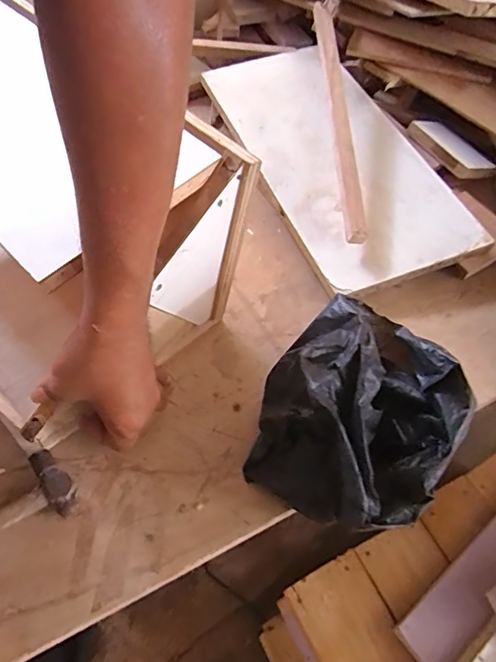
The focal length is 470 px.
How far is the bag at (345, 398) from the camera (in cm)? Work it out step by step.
Edges: (410, 331), (306, 517)
Actual size ≈ 19.5 cm
Size in pixels = √((410 − 306)² + (517 − 331)²) = 213 px
Depth = focal length × actual size / size in pixels = 470 × 19.5 / 213 = 43.0 cm
